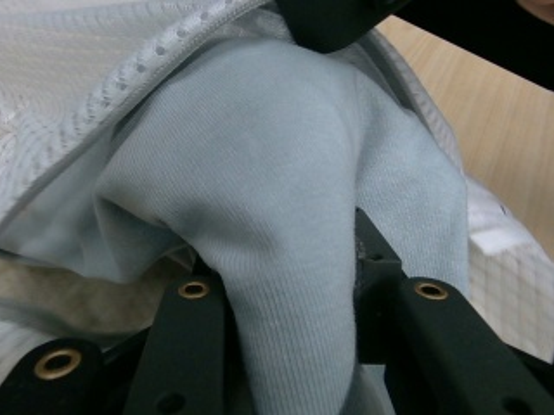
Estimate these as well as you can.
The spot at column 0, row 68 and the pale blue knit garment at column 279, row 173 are 18.0 cm apart.
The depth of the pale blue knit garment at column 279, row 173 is 7.3 cm.
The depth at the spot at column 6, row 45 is 17.5 cm.
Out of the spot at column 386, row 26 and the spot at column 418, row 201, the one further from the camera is the spot at column 386, row 26.
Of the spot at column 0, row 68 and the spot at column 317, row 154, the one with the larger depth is the spot at column 0, row 68.
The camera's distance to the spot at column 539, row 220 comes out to 24.7 cm.
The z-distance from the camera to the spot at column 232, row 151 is 7.3 cm.
